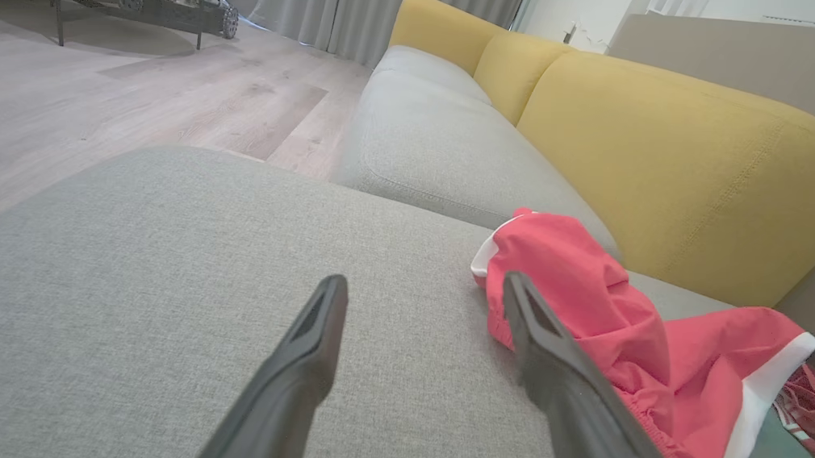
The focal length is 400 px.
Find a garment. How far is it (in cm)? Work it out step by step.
Pixel: (696, 369)
Edges: (504, 224), (761, 424)
Size in pixels = sqrt((761 - 504)^2 + (424 - 224)^2) = 326 px
Real size ≈ 25.1 cm
Depth = focal length * real size / size in pixels = 400 * 25.1 / 326 = 30.8 cm
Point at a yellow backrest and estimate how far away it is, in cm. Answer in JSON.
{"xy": [721, 180], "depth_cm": 66.3}
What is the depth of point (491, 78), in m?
2.193
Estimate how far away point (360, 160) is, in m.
0.698
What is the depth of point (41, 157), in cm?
90.9
